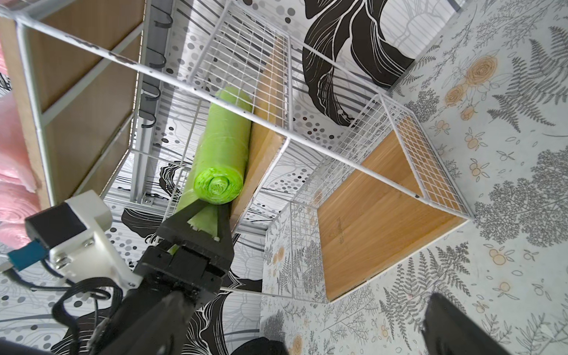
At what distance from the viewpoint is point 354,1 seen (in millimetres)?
392

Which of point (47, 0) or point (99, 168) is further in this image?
point (99, 168)

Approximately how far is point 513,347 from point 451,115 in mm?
256

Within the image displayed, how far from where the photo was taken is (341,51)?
1.484ft

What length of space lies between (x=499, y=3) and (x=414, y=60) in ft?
0.504

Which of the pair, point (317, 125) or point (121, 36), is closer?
point (121, 36)

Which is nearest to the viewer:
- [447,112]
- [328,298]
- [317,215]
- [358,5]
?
[447,112]

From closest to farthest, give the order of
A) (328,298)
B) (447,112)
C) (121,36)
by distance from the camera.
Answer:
(121,36) < (447,112) < (328,298)

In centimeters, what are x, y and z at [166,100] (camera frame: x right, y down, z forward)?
(-25.2, -15.6, 55.3)

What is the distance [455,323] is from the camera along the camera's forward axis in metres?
0.075

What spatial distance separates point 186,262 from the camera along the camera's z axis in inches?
8.46

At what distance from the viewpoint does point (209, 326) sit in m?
0.734

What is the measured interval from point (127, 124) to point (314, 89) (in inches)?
13.43

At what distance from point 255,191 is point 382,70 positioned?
38.9 centimetres

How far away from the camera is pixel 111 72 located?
0.267m

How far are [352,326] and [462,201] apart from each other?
25.6 centimetres

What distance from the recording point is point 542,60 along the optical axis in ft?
0.793

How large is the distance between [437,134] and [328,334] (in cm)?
36.9

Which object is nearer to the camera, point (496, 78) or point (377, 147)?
point (496, 78)

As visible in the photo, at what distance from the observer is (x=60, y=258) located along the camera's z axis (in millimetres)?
205

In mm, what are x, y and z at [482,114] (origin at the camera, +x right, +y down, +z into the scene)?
(253, -75, 289)

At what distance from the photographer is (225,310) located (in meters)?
0.769

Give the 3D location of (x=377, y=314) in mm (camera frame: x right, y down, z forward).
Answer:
(141, 189, 365)
